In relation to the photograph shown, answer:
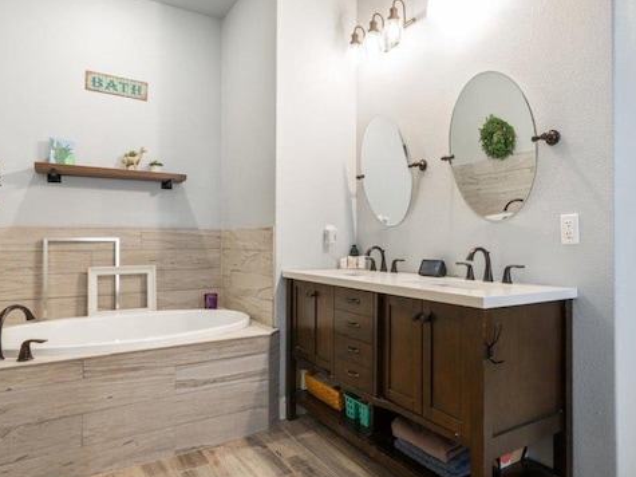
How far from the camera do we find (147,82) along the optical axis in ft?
11.1

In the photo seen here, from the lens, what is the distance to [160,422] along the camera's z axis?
88.6 inches

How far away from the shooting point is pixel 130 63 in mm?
3325

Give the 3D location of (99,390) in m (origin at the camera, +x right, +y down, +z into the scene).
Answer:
(-1.00, 0.70, 2.13)

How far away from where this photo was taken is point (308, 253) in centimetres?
284

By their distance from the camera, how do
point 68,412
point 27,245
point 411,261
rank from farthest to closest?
point 27,245 → point 411,261 → point 68,412

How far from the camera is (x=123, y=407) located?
217cm

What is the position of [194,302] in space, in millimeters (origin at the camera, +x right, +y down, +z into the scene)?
(-936, 488, 3473)

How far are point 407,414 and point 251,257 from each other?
1.63 m

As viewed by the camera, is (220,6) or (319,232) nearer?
(319,232)

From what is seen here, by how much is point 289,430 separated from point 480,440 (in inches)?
53.9

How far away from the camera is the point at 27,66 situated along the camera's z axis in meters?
3.02

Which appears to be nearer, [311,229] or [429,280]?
[429,280]

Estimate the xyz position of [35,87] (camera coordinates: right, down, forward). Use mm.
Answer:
(-1841, -987, 3041)

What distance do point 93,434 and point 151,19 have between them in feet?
9.32

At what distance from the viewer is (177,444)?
7.50 feet

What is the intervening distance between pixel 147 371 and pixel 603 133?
2.25 m

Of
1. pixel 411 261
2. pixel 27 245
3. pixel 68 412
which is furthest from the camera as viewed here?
pixel 27 245

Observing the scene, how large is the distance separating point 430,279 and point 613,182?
35.7 inches

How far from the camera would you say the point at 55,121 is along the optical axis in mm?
3091

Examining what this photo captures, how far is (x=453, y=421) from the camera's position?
1517mm

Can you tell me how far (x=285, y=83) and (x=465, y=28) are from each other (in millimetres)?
1109

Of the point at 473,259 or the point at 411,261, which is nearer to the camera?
the point at 473,259
